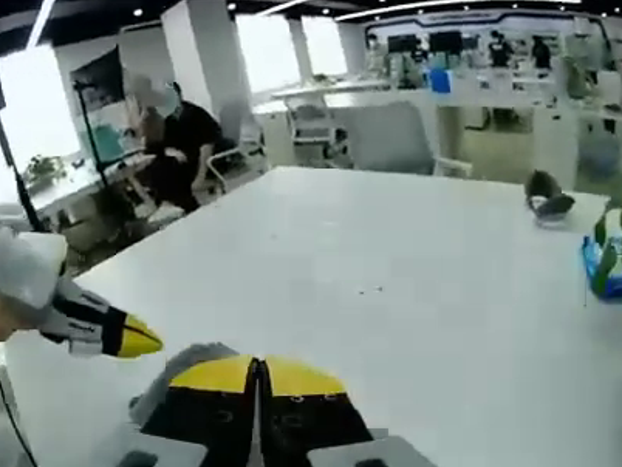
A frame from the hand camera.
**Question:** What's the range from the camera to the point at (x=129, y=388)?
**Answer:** Somewhere near 41.1 cm.

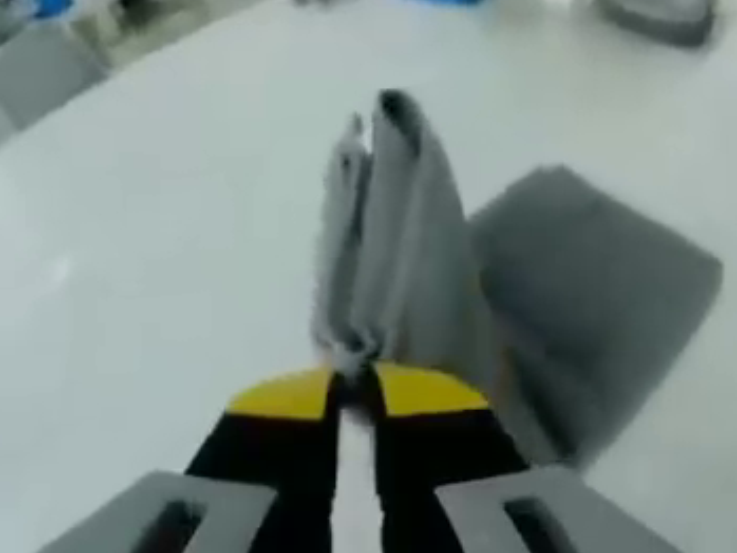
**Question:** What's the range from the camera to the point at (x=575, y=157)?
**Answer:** Somewhere near 37.6 cm.

